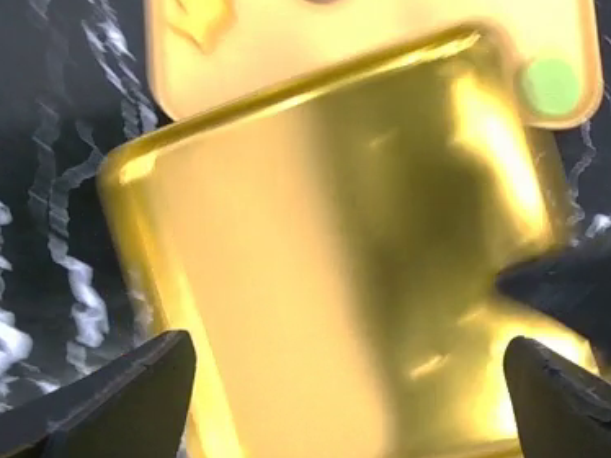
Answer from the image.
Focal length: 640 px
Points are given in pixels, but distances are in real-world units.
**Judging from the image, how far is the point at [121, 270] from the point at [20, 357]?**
approx. 7.8 centimeters

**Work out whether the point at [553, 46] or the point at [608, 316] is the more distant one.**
the point at [553, 46]

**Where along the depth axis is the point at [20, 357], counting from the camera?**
approx. 39.2 centimeters

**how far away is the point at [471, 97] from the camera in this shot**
approx. 25.9 centimeters

